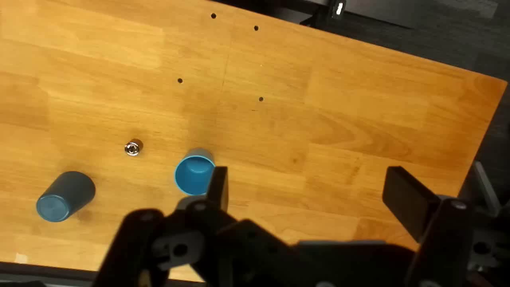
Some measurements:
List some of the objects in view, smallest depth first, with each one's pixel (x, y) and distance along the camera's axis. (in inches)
dark gray cup: [71, 191], 21.3 in
blue cup: [193, 174], 23.2 in

